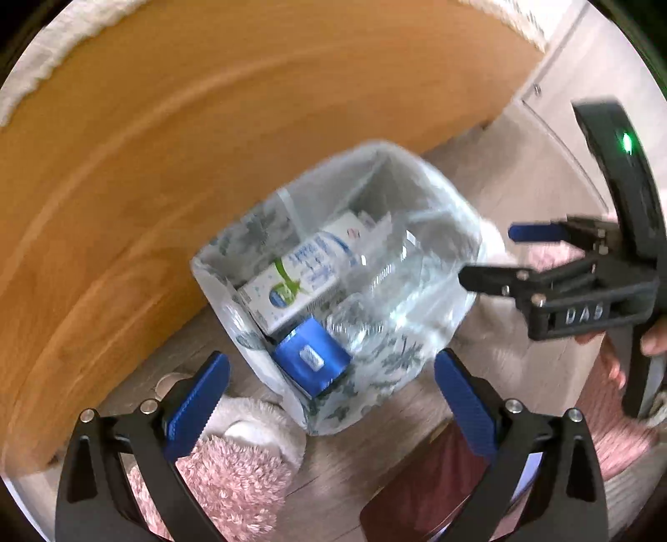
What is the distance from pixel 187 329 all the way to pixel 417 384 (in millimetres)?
398

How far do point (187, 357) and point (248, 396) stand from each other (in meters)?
0.122

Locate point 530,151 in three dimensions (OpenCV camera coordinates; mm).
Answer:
(738, -480, 645)

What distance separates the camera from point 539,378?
0.423 metres

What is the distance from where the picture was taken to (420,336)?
26.0 centimetres

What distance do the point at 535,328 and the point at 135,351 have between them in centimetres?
38.8

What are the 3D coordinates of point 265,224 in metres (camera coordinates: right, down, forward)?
(-0.066, -0.056, 0.245)

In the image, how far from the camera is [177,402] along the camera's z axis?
0.068 m

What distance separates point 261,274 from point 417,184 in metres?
0.231

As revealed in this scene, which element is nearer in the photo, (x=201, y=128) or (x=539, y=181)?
(x=201, y=128)

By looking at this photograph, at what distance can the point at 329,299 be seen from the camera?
353 millimetres

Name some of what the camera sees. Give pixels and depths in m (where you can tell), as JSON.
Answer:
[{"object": "clear plastic bottle", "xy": [375, 300]}, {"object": "blue box", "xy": [312, 358], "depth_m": 0.247}, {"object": "clear liner bag", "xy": [387, 175]}, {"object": "white milk carton", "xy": [292, 275], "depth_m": 0.338}]

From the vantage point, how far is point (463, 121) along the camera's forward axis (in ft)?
1.336

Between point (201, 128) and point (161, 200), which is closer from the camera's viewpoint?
point (201, 128)

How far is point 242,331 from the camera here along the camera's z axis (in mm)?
209

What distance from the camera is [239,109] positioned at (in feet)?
0.382

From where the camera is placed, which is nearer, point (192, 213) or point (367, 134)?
point (192, 213)

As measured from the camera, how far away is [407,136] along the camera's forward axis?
12.23 inches
